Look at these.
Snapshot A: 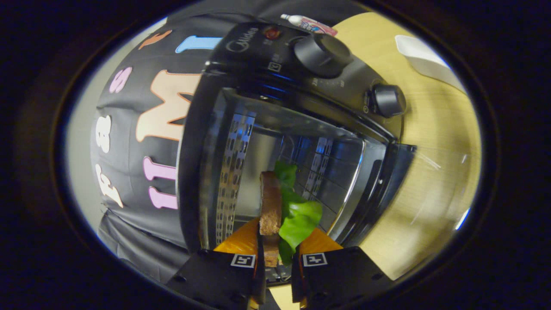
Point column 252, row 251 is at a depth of 7.4 cm.
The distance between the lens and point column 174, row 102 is 40.6 cm.
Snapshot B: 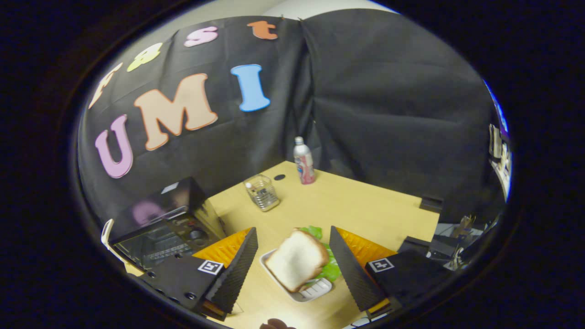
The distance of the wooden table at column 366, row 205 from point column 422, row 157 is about 48.8 cm.
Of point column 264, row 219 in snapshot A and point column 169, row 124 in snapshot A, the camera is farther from point column 169, row 124 in snapshot A.
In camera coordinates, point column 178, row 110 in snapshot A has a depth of 42.3 cm.
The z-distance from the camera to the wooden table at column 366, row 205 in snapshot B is 39.5 cm.
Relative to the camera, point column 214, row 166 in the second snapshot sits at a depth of 64.6 cm.
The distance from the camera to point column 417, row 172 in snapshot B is 59.3 cm.
